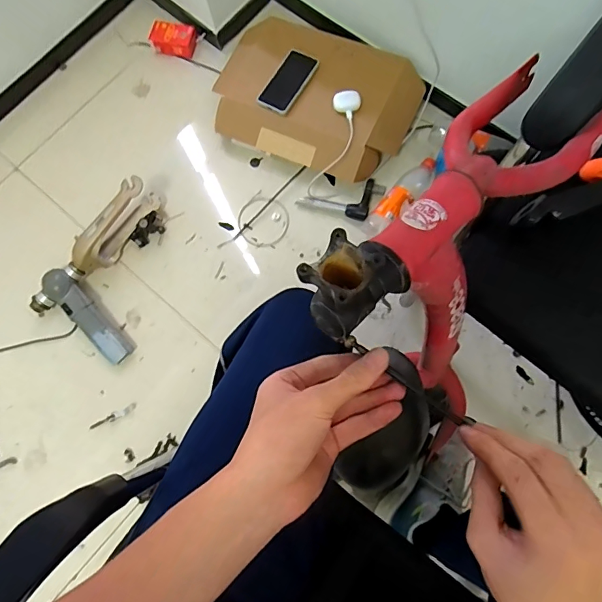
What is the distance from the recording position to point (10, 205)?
1091mm

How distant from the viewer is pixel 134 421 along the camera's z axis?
3.157 feet

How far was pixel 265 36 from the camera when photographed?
106.8 centimetres

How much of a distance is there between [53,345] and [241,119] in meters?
0.665

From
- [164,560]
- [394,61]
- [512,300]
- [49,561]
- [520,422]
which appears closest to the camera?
[164,560]

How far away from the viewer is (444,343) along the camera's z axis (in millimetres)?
574

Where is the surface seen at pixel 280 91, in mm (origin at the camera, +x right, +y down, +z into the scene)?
(-47, -476, 1032)

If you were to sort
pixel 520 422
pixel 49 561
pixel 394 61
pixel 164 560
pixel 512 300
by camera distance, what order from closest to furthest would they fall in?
1. pixel 164 560
2. pixel 49 561
3. pixel 512 300
4. pixel 520 422
5. pixel 394 61

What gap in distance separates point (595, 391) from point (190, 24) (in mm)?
1203

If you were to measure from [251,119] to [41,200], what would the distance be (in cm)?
53.6

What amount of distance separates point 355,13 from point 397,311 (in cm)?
72.5

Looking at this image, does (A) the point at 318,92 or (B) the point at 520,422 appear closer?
(B) the point at 520,422

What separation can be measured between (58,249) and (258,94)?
0.577 metres

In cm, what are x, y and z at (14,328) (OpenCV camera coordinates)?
(-63.9, 6.2, 101.6)

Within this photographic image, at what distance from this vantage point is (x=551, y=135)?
411mm

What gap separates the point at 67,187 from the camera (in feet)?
3.524

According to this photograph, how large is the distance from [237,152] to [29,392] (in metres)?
0.715

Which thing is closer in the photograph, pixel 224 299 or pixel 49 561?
pixel 49 561

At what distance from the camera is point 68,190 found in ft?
3.516

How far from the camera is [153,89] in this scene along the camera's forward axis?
1160 mm

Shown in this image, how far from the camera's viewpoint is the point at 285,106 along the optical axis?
1.023 meters

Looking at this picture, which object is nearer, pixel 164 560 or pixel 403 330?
pixel 164 560

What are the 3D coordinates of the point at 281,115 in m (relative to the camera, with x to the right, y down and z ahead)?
(-0.043, -0.418, 1.024)
